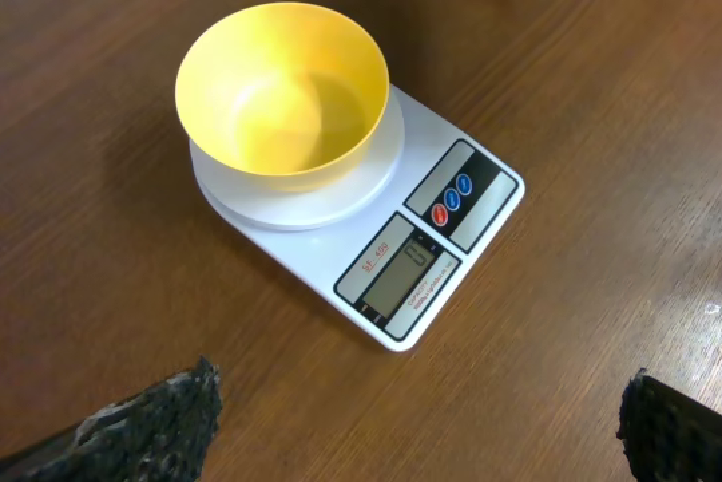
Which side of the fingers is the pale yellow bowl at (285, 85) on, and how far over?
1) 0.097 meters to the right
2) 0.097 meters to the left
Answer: 2
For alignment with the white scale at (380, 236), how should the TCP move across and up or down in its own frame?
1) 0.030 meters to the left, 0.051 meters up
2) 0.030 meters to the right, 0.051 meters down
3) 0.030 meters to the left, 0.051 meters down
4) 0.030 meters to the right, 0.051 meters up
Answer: 3
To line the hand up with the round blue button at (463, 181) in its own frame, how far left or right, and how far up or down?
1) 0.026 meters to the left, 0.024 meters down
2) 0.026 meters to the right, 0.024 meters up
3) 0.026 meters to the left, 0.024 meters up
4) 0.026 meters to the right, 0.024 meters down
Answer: 4
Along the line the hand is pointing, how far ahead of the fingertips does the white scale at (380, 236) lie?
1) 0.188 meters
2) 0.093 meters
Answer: 1
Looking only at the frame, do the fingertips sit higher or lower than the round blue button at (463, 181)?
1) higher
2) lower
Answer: 2
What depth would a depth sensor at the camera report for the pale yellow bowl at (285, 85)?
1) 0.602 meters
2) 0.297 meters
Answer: 2
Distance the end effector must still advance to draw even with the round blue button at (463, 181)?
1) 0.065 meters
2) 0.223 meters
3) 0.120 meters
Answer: 2
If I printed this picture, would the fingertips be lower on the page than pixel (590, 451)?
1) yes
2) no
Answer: 2
